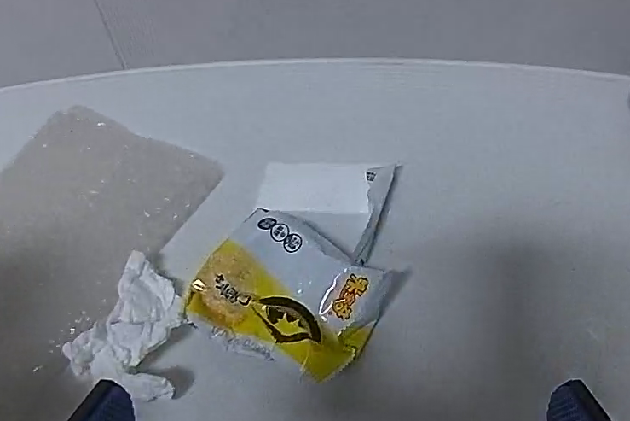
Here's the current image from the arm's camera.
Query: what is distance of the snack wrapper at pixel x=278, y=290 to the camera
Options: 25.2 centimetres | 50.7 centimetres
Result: 25.2 centimetres
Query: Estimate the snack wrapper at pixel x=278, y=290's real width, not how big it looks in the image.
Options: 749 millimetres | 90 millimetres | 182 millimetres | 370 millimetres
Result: 90 millimetres
